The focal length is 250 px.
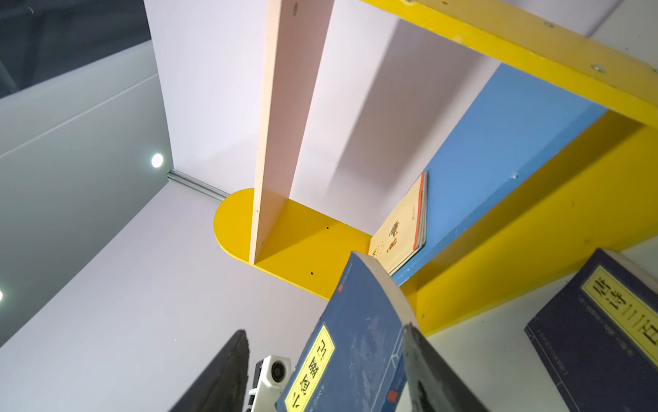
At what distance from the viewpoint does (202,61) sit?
68.1 cm

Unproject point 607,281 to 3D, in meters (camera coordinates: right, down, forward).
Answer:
(0.275, 0.069, 0.255)

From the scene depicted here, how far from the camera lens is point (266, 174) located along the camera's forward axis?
0.356 metres

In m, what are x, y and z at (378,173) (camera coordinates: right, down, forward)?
(0.148, -0.091, 0.749)

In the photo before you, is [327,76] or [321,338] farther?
[327,76]

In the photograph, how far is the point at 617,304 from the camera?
24.5cm

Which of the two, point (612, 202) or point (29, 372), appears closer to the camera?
point (612, 202)

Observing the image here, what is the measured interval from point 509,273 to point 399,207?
20.5cm

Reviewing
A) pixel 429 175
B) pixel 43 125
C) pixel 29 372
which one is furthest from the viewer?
pixel 43 125

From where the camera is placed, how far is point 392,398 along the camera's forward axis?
5.89 inches

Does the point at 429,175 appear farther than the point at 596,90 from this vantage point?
Yes

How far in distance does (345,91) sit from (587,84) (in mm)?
503

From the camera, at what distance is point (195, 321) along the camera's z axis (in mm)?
750

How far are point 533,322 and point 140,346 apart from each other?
0.887 metres

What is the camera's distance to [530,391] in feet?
0.986

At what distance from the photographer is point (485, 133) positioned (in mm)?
317

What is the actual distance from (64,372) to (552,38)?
1.092 meters

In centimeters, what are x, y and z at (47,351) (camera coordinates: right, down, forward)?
(-72.5, 34.7, 62.4)

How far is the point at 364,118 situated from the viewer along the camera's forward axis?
2.144 feet

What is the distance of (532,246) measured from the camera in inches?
14.07

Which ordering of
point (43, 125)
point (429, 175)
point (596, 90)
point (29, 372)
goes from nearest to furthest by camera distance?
point (596, 90)
point (429, 175)
point (29, 372)
point (43, 125)

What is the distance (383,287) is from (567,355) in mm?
239

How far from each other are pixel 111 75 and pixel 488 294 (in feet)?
7.750
